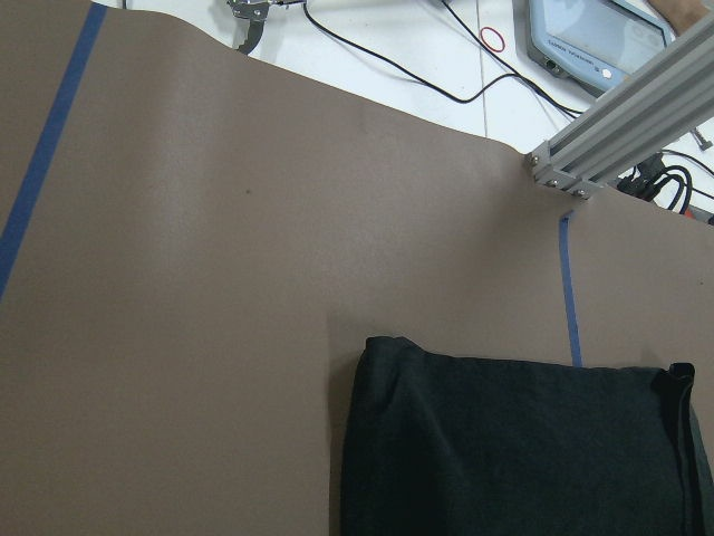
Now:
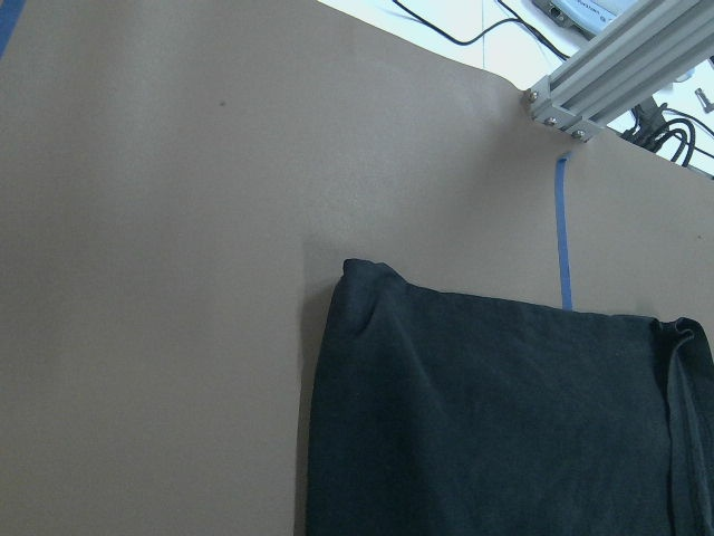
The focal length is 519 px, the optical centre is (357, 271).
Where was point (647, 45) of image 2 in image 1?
[640, 117]
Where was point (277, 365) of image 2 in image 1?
[307, 441]
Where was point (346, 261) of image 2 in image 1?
[368, 339]
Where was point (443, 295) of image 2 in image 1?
[459, 361]
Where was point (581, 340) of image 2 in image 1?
[592, 395]
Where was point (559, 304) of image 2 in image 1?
[569, 359]
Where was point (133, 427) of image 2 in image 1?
[178, 510]
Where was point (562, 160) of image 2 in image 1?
[565, 218]
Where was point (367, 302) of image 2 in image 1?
[389, 376]
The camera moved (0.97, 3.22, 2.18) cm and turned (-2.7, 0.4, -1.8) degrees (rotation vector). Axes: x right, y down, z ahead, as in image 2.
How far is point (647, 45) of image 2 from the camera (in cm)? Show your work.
In image 1: (640, 117)
Lens distortion: small
Without the rotation = (640, 117) rotated by (2.7, -0.4, 1.8) degrees = (645, 100)
Disparity in y = 100 - 45 = 55 px
Pixels from centre = 100 - 271 = -171 px
Depth = (focal length * move down - pixels from centre * move ahead) / disparity = (519 * 3.22 - (-171) * 2.18) / 55 = (1671.18 - (-372.78)) / 55 = 2043.96 / 55 = 37.2 cm
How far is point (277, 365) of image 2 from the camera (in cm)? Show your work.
In image 1: (307, 441)
Lens distortion: small
Without the rotation = (307, 441) rotated by (2.7, -0.4, 1.8) degrees = (299, 413)
Disparity in y = 413 - 365 = 48 px
Pixels from centre = 413 - 271 = 142 px
Depth = (focal length * move down - pixels from centre * move ahead) / disparity = (519 * 3.22 - 142 * 2.18) / 48 = (1671.18 - 309.56) / 48 = 1361.62 / 48 = 28.4 cm
